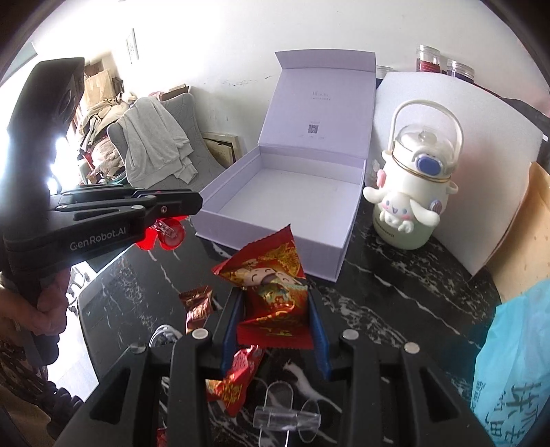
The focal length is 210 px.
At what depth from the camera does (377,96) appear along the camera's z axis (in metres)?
0.313

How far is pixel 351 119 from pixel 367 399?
418 millimetres

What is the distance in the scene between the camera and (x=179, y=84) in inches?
36.72

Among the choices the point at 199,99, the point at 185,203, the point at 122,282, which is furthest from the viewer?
the point at 199,99

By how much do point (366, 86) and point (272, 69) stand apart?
41.4 cm

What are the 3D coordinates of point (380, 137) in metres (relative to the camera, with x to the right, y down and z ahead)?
(0.194, -0.182, 0.317)

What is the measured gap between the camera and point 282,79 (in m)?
0.394

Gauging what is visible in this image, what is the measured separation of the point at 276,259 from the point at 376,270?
0.184 meters

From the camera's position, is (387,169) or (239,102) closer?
(387,169)

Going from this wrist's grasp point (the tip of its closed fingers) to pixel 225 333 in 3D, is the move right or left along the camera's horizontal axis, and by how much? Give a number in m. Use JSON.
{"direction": "left", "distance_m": 0.020}

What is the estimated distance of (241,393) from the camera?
0.146 meters

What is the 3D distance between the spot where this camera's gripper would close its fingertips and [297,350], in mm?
105

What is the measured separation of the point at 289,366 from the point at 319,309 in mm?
130

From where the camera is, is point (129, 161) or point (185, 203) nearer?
point (185, 203)

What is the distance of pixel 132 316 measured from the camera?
0.756 ft

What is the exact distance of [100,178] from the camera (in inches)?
56.68

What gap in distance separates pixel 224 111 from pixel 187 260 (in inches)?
33.94

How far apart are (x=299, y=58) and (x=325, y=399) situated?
591 mm

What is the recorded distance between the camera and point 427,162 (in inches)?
6.32

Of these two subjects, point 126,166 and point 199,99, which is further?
point 199,99

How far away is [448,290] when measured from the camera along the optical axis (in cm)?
20.7

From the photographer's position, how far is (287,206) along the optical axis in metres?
0.349

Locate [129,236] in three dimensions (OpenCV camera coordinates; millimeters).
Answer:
(-76, -1, 93)

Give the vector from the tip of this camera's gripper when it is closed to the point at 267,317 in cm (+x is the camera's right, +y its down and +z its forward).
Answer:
(-0.4, 0.3, -2.9)

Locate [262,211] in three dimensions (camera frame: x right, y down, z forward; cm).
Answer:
(-1.9, -4.4, 34.7)

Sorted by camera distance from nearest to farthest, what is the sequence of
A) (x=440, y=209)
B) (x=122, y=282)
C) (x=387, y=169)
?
(x=440, y=209)
(x=387, y=169)
(x=122, y=282)

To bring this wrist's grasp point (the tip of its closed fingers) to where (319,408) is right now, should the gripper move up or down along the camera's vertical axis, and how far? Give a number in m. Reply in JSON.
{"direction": "down", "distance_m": 0.124}
